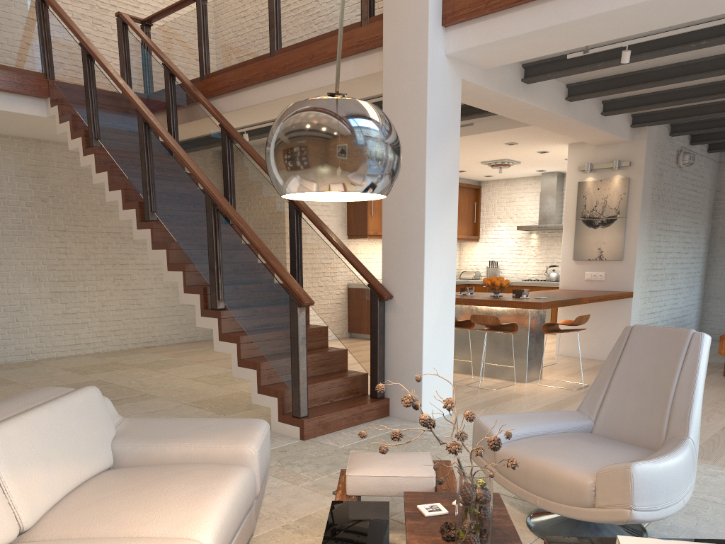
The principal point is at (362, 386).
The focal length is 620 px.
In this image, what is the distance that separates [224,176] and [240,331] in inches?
77.6

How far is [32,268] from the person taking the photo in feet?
26.8

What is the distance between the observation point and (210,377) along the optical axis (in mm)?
7099

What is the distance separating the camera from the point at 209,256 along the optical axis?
202 inches

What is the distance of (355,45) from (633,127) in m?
4.12

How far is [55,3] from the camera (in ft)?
20.9

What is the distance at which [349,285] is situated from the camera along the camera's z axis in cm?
538

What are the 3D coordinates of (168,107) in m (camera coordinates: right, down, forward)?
(-2.13, -3.06, 6.76)

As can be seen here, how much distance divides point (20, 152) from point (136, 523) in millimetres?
7523

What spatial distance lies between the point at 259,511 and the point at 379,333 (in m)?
2.27

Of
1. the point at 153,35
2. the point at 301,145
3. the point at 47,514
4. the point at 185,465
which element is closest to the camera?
the point at 301,145

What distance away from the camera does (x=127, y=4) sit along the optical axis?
28.3ft

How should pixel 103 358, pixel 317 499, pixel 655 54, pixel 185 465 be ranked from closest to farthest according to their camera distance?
pixel 185 465
pixel 317 499
pixel 655 54
pixel 103 358

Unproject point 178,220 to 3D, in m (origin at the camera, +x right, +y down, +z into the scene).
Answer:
(-1.62, -1.46, 5.43)

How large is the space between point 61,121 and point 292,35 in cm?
270

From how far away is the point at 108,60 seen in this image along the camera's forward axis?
8529 millimetres

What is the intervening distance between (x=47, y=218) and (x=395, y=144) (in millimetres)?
8252

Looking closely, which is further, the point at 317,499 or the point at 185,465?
the point at 317,499

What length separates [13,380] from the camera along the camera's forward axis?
22.8 feet

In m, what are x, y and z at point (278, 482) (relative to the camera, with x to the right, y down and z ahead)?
(-0.52, 0.59, 3.79)

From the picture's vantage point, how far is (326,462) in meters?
4.17

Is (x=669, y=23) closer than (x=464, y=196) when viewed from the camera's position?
Yes

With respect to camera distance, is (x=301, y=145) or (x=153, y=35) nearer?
(x=301, y=145)
